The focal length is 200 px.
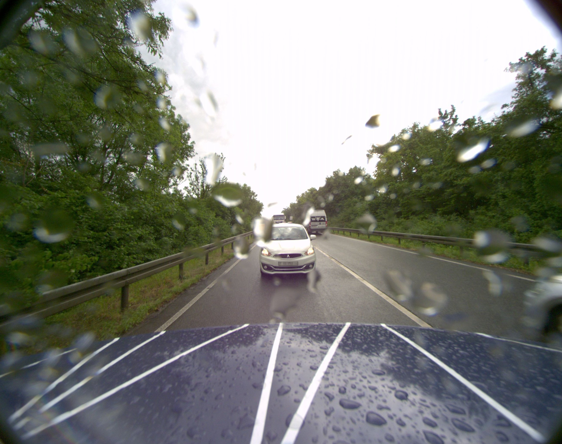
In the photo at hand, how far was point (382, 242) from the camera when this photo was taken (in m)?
13.2

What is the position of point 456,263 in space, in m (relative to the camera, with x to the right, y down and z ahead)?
(6.24, 1.41, 7.05)

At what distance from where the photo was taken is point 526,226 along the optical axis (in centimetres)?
818

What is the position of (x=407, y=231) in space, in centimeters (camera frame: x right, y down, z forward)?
(930, 57, 1470)

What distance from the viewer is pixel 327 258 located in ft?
28.8

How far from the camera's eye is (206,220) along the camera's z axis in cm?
1297

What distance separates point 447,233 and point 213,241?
13.4 m

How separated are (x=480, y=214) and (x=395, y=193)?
22.8ft

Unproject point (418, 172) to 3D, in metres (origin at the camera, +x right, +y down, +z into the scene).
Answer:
(11.94, -4.51, 17.26)

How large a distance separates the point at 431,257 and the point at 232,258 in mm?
8639

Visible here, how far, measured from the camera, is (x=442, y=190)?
43.6 ft

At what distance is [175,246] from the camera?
9.68 m

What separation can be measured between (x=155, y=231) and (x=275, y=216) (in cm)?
3292

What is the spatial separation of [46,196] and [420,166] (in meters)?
22.6

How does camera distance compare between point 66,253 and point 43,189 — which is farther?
point 43,189

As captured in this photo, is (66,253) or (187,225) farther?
(187,225)

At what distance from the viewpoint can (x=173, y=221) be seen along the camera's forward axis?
10902 millimetres

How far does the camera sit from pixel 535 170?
8049 mm

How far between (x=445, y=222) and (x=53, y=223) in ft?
57.1

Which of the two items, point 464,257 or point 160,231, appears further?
point 160,231

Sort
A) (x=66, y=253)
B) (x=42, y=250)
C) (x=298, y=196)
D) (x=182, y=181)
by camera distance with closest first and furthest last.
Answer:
(x=42, y=250)
(x=66, y=253)
(x=182, y=181)
(x=298, y=196)

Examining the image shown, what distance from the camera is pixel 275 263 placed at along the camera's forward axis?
5.66 m

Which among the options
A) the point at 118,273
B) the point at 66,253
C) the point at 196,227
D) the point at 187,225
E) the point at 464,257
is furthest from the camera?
the point at 196,227
